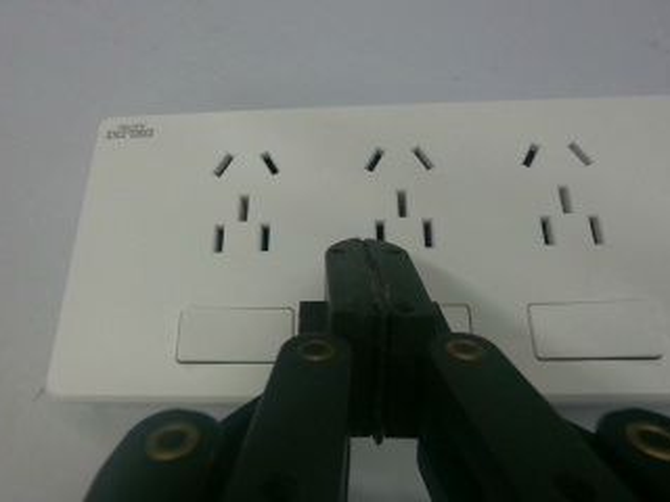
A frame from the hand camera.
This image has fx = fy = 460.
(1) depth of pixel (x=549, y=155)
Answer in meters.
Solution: 0.131
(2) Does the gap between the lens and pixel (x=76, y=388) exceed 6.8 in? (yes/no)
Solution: no
